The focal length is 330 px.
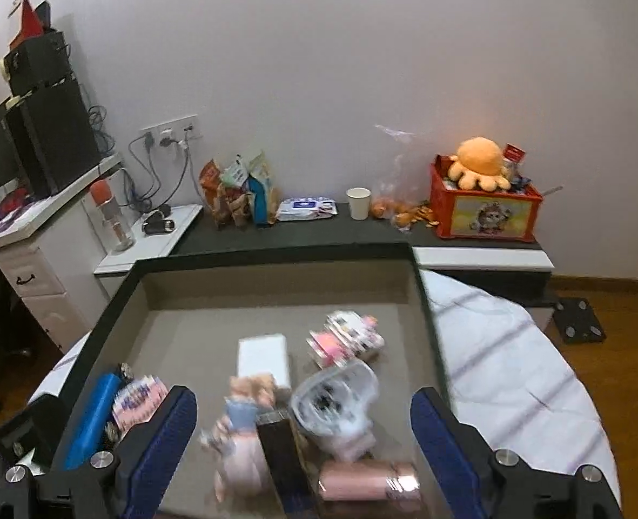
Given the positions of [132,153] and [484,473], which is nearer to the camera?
[484,473]

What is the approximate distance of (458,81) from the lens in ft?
2.879

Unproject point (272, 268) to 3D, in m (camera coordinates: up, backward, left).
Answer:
(-0.008, -0.314, 0.044)

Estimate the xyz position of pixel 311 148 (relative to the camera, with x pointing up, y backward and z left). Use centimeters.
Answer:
(36.9, -106.9, 2.0)

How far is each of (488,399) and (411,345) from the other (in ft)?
0.262

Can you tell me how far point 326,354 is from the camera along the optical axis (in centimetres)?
24.1

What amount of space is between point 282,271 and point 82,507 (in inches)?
10.81

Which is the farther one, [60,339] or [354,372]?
[60,339]

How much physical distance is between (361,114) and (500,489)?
3.499 feet

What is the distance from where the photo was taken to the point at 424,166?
1.057m

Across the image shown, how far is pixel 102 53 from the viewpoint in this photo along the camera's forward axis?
0.859 m

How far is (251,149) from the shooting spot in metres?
1.089

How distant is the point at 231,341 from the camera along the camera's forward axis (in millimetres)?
289

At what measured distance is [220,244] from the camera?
1.038 m

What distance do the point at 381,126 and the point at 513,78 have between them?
1.653 feet

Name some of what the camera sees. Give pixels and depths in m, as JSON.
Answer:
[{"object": "pink-sided tray", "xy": [430, 324], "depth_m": 0.222}, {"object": "doll", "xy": [241, 438], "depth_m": 0.174}, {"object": "copper cylinder", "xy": [370, 481], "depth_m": 0.142}, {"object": "white cup", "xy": [335, 411], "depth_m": 0.188}]

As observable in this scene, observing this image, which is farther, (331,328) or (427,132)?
(427,132)

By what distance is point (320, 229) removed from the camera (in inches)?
41.11
